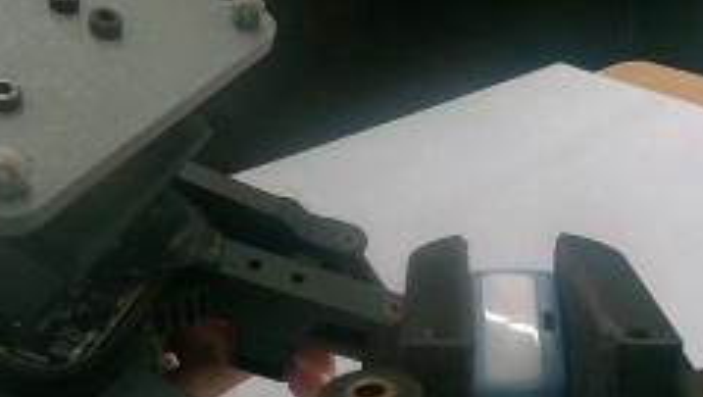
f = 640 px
[INFO] estimated depth of point (148,48) (inches): 4
[INFO] the block at pixel (510,345) depth (inches): 3
[INFO] lens-to-point (175,92) distance (inches): 4
[INFO] Distance (point (210,154), the block at pixel (510,345)) (inches): 48
[INFO] point (210,154) depth (from camera) (inches): 50
[INFO] dist point (175,92) to point (22,322) (inches): 2
[INFO] sensor-to-point (22,322) distance (inches): 5
